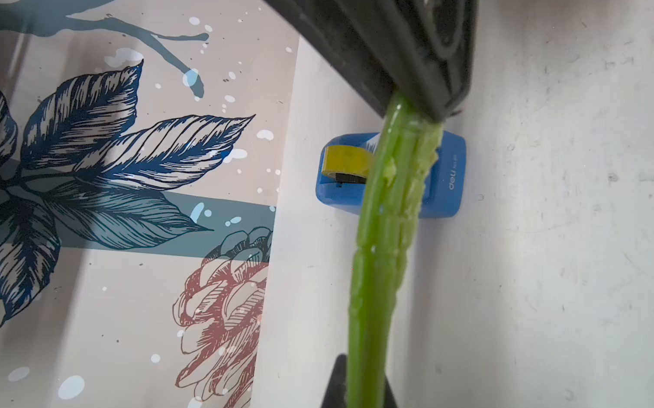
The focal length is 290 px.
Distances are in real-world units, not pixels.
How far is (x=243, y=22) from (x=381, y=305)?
0.574 m

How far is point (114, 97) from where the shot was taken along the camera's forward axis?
1.400ft

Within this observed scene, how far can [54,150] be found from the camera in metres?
0.394

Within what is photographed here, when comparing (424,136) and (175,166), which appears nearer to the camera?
(424,136)

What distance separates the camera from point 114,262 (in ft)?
1.351

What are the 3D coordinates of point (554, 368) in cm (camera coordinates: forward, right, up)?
(12.6, 10.6, -7.2)

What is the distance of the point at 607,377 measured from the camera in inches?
4.31

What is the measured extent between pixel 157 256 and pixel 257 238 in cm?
13.8

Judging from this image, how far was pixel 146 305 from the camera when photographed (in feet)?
1.389

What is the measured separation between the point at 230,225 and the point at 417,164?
17.67 inches

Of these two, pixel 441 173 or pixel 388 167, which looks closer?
pixel 388 167

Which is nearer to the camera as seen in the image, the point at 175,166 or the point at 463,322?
the point at 463,322

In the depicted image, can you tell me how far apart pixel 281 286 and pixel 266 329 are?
67 millimetres

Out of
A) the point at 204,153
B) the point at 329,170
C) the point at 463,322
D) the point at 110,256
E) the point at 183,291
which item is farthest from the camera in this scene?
the point at 204,153

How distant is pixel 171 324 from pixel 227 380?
115mm

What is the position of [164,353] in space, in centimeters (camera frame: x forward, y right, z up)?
(42.6, -21.9, -19.2)

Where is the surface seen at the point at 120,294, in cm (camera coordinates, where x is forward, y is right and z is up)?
(41.1, -26.6, -11.1)

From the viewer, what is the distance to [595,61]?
0.130m

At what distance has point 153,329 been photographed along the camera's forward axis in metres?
0.424

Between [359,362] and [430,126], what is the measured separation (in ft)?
0.174

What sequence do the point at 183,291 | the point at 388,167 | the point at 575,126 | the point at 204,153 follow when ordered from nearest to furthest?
the point at 388,167, the point at 575,126, the point at 183,291, the point at 204,153

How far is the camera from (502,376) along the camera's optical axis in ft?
0.474

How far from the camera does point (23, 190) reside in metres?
0.379
